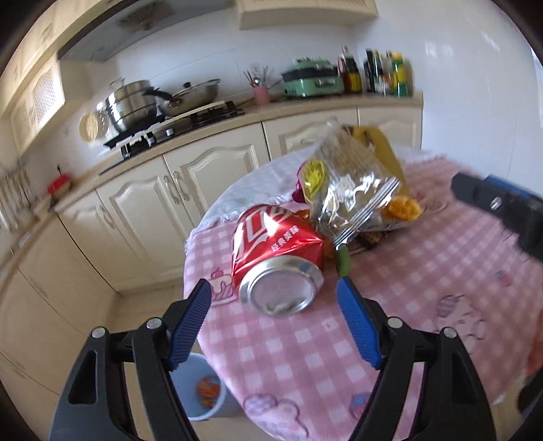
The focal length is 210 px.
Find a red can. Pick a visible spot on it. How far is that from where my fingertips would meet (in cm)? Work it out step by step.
Where the fingertips would meet: at (272, 281), depth ≈ 13.1 cm
Red can: at (277, 261), depth ≈ 14.4 cm
Ahead = object depth − fingertip depth = 14.4 − 13.1 = 1.3 cm
Right of the fingertips ≈ 0.3 cm
Down from the fingertips ≈ -1.1 cm
Distance = √(ahead² + right² + down²) = √(1.3² + 0.3² + (-1.1)²) = 1.7 cm
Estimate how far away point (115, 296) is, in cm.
107.3
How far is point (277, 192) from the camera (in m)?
0.341
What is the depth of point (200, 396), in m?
0.569
